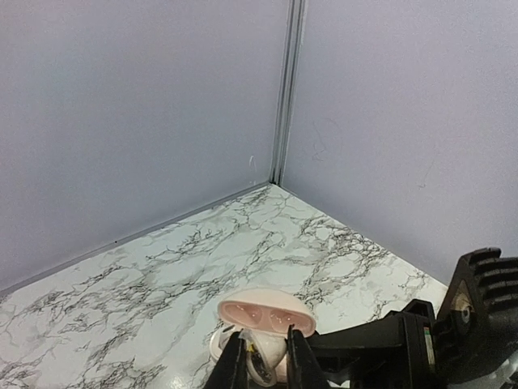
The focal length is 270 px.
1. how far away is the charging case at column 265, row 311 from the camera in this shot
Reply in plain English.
Roughly 12.1 centimetres from the viewpoint.
